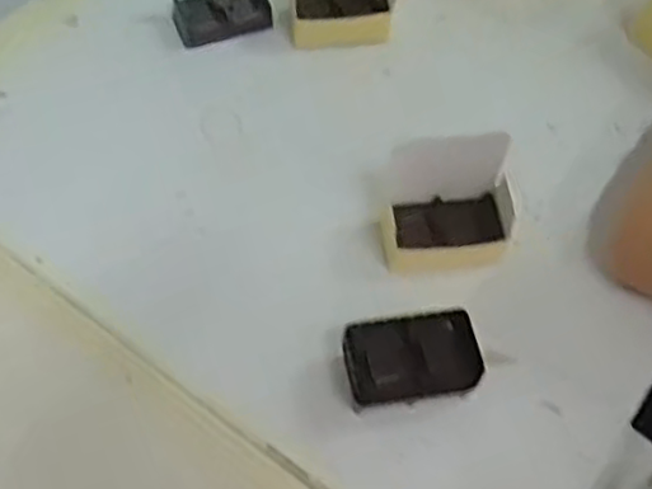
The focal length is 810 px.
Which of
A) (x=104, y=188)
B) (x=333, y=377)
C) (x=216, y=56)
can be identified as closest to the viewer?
(x=333, y=377)

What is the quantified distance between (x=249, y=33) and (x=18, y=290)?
0.345 m

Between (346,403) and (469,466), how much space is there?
0.102 m

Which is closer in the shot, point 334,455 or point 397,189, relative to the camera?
point 334,455

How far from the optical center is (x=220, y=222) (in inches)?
28.03

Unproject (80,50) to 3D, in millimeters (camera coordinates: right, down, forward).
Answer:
(-241, -191, 790)

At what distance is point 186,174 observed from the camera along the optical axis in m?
0.731

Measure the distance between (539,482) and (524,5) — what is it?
48.1 centimetres

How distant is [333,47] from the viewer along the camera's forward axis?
31.84 inches

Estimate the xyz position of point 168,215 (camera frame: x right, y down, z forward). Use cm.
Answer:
(-14.0, -2.6, 71.3)

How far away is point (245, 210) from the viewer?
2.350 ft

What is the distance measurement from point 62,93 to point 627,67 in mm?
541

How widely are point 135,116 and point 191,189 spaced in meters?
0.096

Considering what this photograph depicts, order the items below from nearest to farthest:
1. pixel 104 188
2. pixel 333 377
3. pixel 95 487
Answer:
pixel 95 487 < pixel 333 377 < pixel 104 188

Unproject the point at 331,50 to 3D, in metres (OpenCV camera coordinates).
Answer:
(0.004, -0.192, 0.807)

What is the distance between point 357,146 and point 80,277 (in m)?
0.270

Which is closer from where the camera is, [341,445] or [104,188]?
[341,445]

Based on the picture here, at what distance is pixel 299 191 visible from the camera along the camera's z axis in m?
0.716

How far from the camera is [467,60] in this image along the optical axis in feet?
2.617

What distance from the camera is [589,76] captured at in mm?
792

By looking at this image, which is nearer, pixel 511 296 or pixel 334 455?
pixel 334 455

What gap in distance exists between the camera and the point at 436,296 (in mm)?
673

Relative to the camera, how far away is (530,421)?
2.066 ft
